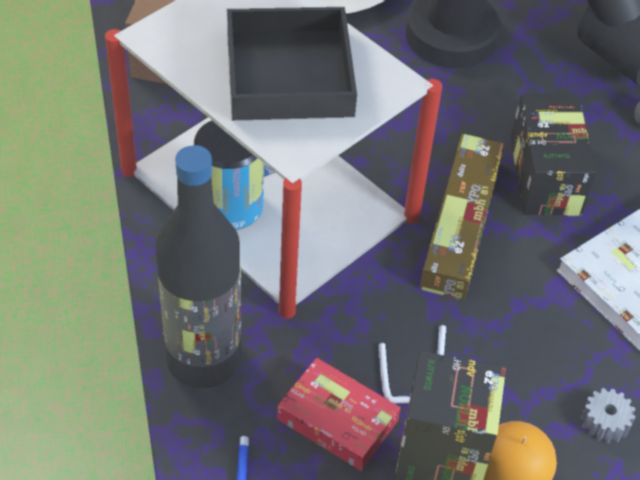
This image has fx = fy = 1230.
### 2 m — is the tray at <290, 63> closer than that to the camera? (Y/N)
Y

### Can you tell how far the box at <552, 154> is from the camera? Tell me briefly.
Depth: 1.35 m.

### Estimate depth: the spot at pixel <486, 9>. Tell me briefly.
Estimated at 1.55 m.

